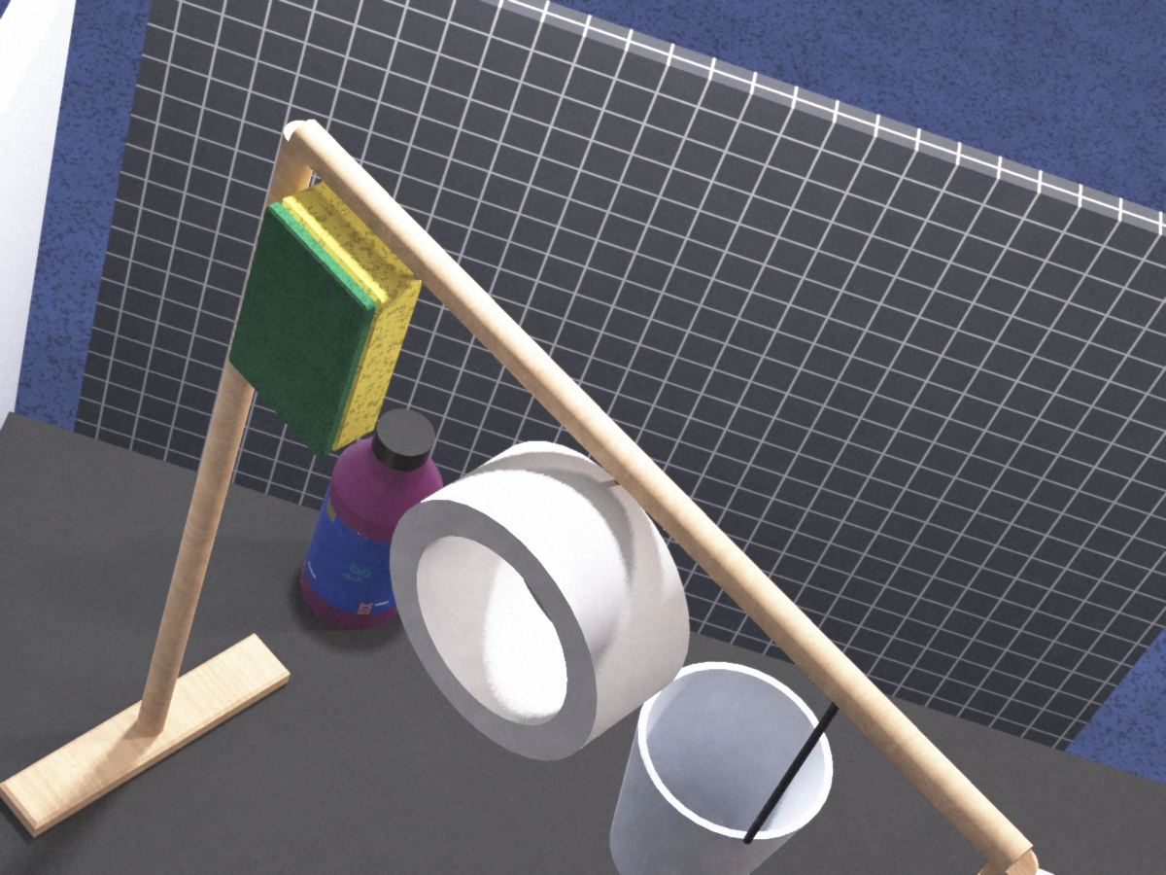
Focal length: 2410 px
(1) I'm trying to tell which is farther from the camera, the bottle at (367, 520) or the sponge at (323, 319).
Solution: That would be the bottle.
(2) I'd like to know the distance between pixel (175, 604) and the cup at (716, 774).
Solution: It's about 0.29 m.
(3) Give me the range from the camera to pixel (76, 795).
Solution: The camera is 1.18 m from pixel (76, 795).
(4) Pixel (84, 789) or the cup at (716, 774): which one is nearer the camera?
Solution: the cup at (716, 774)
